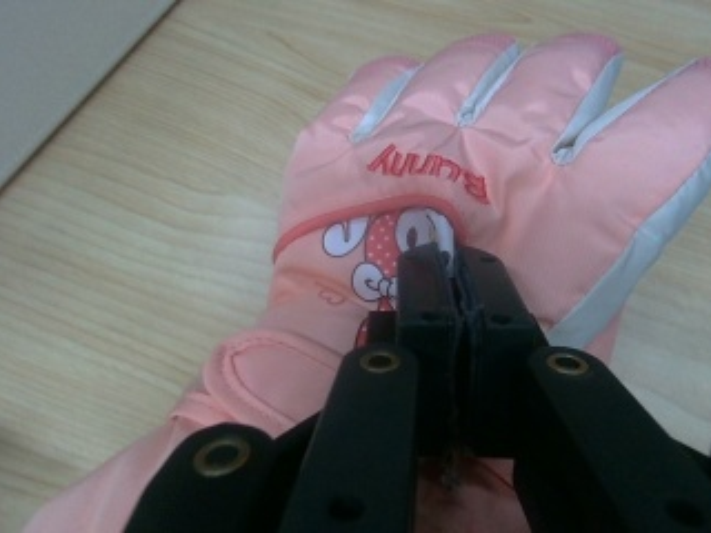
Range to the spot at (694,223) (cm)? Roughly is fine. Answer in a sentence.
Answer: The spot at (694,223) appears at a camera distance of 19 cm.
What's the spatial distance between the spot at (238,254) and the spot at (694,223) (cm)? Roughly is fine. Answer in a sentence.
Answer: The direct distance between the spot at (238,254) and the spot at (694,223) works out to 18 cm.
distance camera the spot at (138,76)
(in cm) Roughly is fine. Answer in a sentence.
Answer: Measured from the camera, the spot at (138,76) is 24 cm away.
